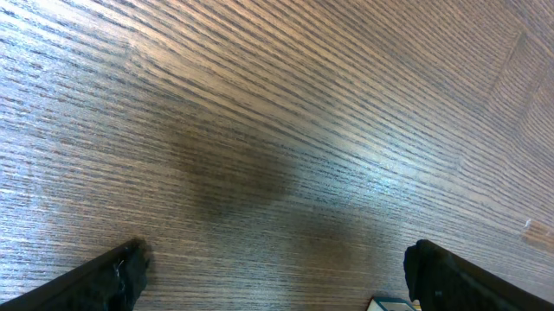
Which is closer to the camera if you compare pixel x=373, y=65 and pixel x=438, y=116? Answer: pixel x=373, y=65
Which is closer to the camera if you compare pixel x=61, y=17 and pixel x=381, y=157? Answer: pixel x=61, y=17
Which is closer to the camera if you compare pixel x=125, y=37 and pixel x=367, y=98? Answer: pixel x=125, y=37
